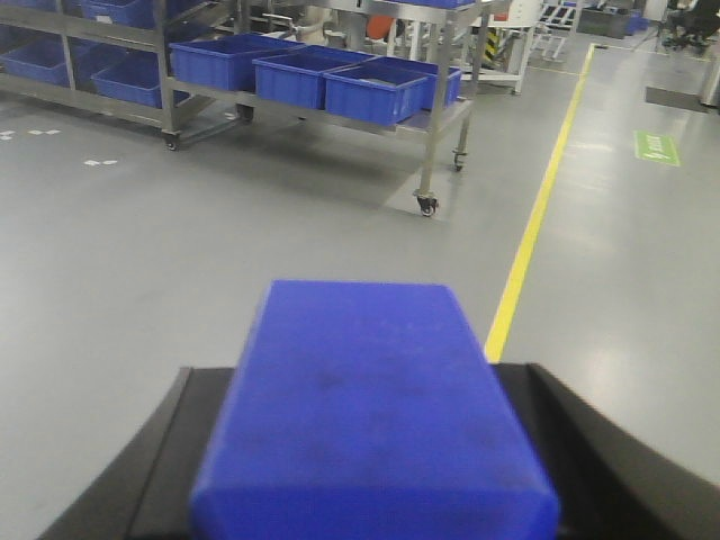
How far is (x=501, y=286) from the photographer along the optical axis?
198.8cm

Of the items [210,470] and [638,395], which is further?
[638,395]

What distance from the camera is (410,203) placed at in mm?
2537

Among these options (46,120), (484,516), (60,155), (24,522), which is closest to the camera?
(484,516)

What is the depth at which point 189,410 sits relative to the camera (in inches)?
3.67

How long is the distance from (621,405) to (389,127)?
1348mm

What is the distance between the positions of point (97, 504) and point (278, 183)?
8.475 feet

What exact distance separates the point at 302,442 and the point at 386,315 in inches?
1.41

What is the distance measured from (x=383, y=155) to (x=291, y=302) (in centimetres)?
298.8

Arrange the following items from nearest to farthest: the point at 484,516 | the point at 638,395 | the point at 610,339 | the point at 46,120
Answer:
the point at 484,516 → the point at 638,395 → the point at 610,339 → the point at 46,120

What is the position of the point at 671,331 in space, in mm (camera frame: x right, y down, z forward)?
(1018, 261, 1840)

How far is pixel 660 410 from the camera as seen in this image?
1517mm

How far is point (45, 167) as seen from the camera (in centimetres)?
258.6

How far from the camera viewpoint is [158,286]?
71.75 inches

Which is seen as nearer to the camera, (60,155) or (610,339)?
(610,339)

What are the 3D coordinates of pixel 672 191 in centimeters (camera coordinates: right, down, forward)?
(161.5, -30.8, 290.8)

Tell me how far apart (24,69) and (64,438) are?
2.63 meters

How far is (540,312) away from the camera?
1869mm

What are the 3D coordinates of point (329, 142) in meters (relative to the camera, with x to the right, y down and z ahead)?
(-0.167, -0.621, 3.178)

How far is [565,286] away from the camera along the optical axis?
2.02m

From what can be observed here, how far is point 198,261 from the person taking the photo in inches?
77.77

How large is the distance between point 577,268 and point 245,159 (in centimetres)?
165.9

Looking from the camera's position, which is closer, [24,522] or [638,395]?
[24,522]
